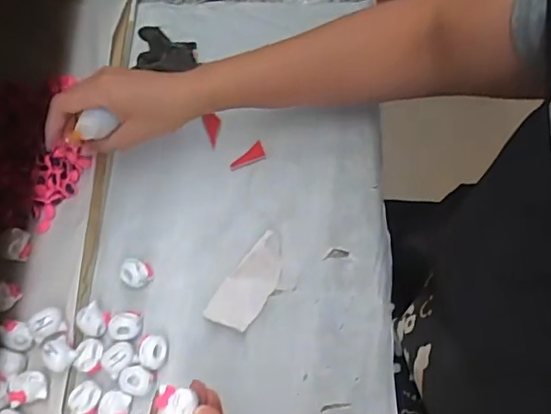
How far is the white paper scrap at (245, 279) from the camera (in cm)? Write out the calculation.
Edge pixels: (277, 233), (215, 323)
Real span ≈ 8.5 cm
Apparent span = √((277 - 215)² + (323 - 233)²) = 109 px
Focal length ≈ 540 px
Depth = focal length × real span / apparent span = 540 × 8.5 / 109 = 42.1 cm
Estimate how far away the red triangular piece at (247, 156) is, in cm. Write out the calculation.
Edge pixels: (231, 170), (261, 143)
Real span ≈ 3.6 cm
Apparent span = √((261 - 231)² + (170 - 143)²) = 40 px
Depth = focal length × real span / apparent span = 540 × 3.6 / 40 = 48.6 cm
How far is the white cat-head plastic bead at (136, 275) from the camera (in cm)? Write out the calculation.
Edge pixels: (119, 273), (153, 273)
Real span ≈ 2.7 cm
Apparent span = 153 - 119 = 34 px
Depth = focal length × real span / apparent span = 540 × 2.7 / 34 = 42.9 cm
